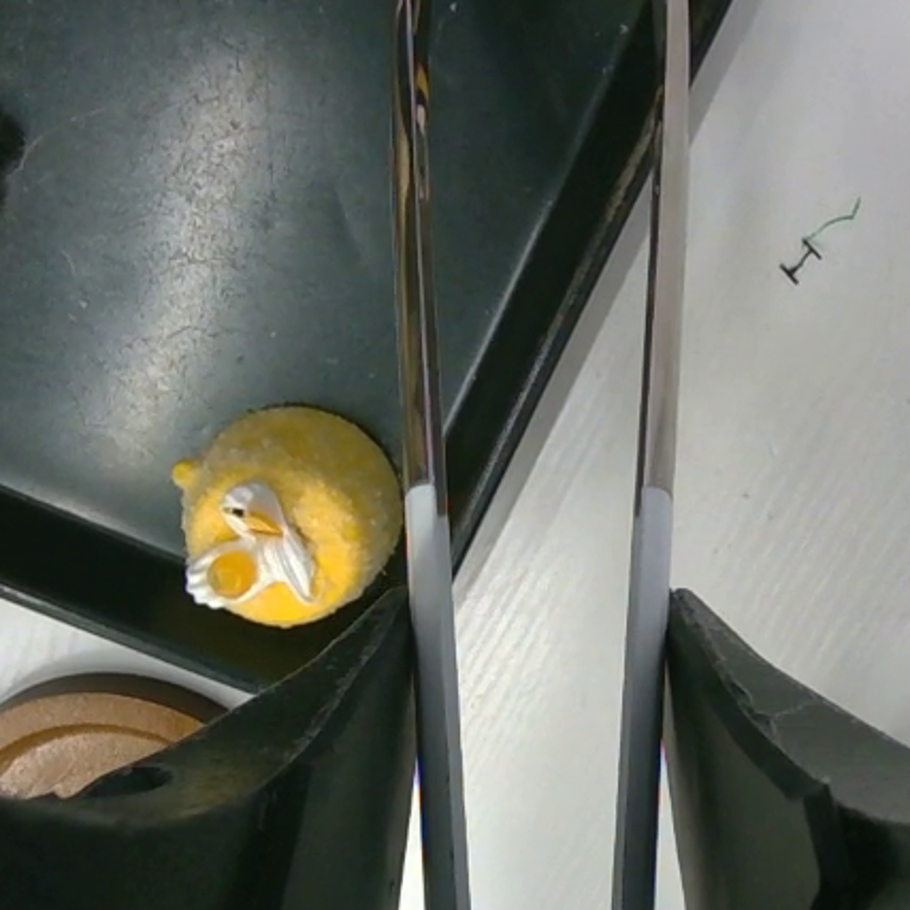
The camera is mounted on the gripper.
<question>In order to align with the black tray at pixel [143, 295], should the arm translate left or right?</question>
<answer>left</answer>
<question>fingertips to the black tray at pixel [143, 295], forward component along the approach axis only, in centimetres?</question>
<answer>10.2</answer>
